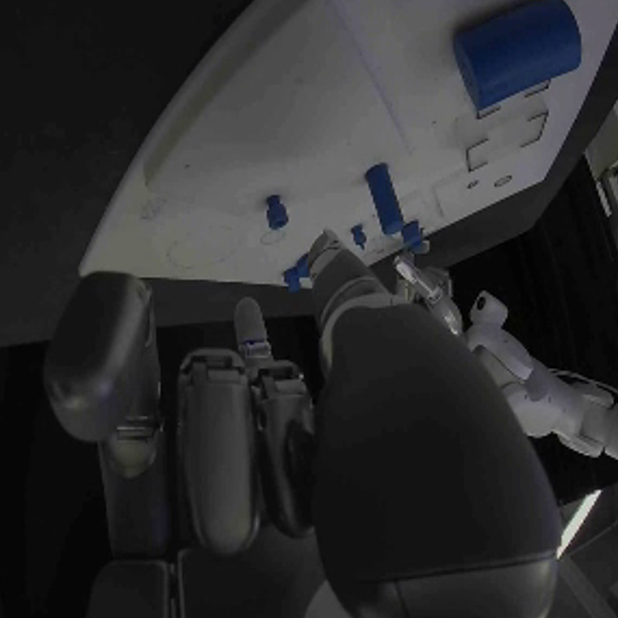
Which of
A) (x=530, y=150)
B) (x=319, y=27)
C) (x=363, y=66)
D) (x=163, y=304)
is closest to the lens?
(x=319, y=27)

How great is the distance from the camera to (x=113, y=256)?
0.629ft

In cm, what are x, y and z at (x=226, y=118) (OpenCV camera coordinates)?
(-3.6, -6.6, 11.5)

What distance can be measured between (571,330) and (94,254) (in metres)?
1.68

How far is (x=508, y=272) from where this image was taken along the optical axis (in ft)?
4.18

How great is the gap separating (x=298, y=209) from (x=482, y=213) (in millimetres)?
341

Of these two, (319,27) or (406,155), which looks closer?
(319,27)

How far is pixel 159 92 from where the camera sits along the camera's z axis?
0.11 meters

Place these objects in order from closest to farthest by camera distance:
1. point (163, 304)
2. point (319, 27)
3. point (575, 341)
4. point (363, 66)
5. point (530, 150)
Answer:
point (319, 27) < point (363, 66) < point (530, 150) < point (163, 304) < point (575, 341)

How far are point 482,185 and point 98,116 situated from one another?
0.33m

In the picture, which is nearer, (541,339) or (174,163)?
(174,163)

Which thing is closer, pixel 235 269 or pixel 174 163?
pixel 174 163

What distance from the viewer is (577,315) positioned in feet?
3.41

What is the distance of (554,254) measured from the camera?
1.12 metres

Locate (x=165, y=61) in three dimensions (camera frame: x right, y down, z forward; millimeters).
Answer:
(-60, -84, 99)

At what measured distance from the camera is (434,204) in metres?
0.30

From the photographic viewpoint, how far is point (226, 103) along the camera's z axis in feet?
0.35

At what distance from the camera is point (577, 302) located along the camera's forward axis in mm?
1039

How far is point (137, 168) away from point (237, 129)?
0.194 feet

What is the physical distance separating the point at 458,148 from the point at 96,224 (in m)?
0.28

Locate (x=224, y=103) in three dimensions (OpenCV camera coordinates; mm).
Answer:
(-35, -68, 107)

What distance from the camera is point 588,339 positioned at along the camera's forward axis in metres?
1.00

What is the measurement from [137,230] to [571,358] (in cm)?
167.3
